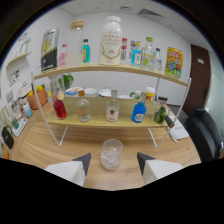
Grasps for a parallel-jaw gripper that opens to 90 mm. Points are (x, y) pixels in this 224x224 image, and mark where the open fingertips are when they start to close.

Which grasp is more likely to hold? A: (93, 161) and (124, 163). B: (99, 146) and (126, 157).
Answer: B

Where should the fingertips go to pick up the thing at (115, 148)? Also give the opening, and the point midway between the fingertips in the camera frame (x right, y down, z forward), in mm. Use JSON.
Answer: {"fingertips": [[98, 150], [126, 154]], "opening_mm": 83, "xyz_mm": [1, 119, 241]}

